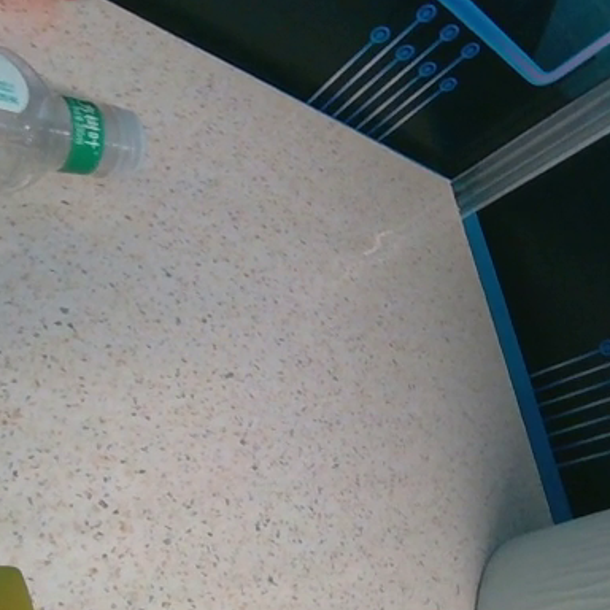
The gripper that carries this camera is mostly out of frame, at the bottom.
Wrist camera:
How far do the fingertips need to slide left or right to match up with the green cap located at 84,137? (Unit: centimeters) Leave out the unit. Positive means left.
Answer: 13.4
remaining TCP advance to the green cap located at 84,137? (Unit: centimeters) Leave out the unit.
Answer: 27.6
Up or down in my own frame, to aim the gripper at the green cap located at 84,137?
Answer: up
